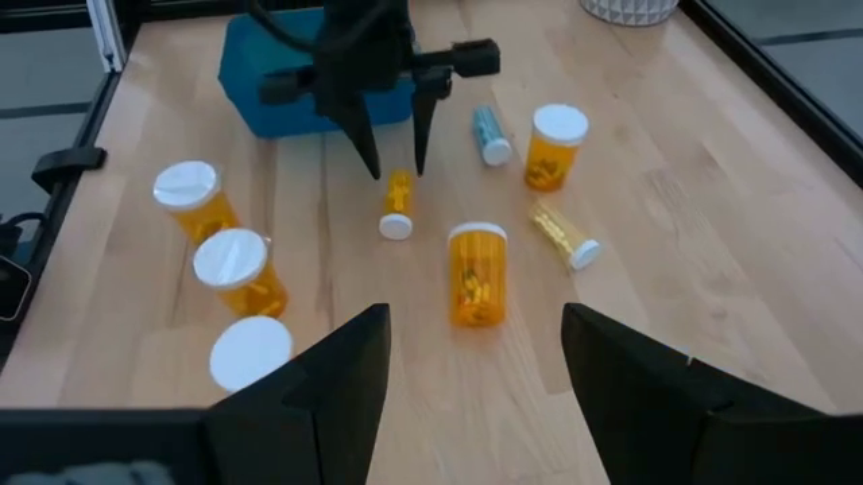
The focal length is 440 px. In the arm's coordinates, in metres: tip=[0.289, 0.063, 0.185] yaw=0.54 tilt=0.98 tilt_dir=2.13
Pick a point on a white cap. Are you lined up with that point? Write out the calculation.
White cap: pixel (252, 348)
Where the gripper would land if lowered vertically: (460, 462)
Error right in the image ≈ -0.116 m
Error up in the image ≈ 0.047 m
Image right, in the arm's axes = (cos(yaw), sin(yaw)) = (cos(0.54), sin(0.54)) = (0.858, 0.514)
Image up, in the arm's axes = (-sin(yaw), cos(yaw)) = (-0.514, 0.858)
Move = error right · image right + error up · image up = -0.116 · (0.858, 0.514) + 0.047 · (-0.514, 0.858) = (-0.124, -0.019) m
Goal = tip + move = (0.289, 0.063) + (-0.124, -0.019) = (0.165, 0.044) m
Length of the move = √((-0.124)² + (-0.019)²) = 0.125 m
Lined up (within 0.02 m)? 0.125 ≥ 0.02, so no
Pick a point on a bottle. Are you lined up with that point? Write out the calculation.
Bottle: pixel (232, 263)
Where the gripper would land if lowered vertically: (460, 462)
Error right in the image ≈ -0.143 m
Error up in the image ≈ 0.104 m
Image right, in the arm's axes = (cos(yaw), sin(yaw)) = (cos(0.54), sin(0.54)) = (0.858, 0.514)
Image up, in the arm's axes = (-sin(yaw), cos(yaw)) = (-0.514, 0.858)
Move = error right · image right + error up · image up = -0.143 · (0.858, 0.514) + 0.104 · (-0.514, 0.858) = (-0.176, 0.016) m
Goal = tip + move = (0.289, 0.063) + (-0.176, 0.016) = (0.113, 0.079) m
Length of the move = √((-0.176)² + 0.016²) = 0.177 m
Lined up (within 0.02 m)? 0.177 ≥ 0.02, so no
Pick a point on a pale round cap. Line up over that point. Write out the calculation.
Pale round cap: pixel (186, 186)
Where the gripper would land if lowered vertically: (460, 462)
Error right in the image ≈ -0.193 m
Error up in the image ≈ 0.170 m
Image right, in the arm's axes = (cos(yaw), sin(yaw)) = (cos(0.54), sin(0.54)) = (0.858, 0.514)
Image up, in the arm's axes = (-sin(yaw), cos(yaw)) = (-0.514, 0.858)
Move = error right · image right + error up · image up = -0.193 · (0.858, 0.514) + 0.170 · (-0.514, 0.858) = (-0.253, 0.047) m
Goal = tip + move = (0.289, 0.063) + (-0.253, 0.047) = (0.036, 0.110) m
Length of the move = √((-0.253)² + 0.047²) = 0.257 m
Lined up to begin with (within 0.02 m)? 0.257 ≥ 0.02, so no
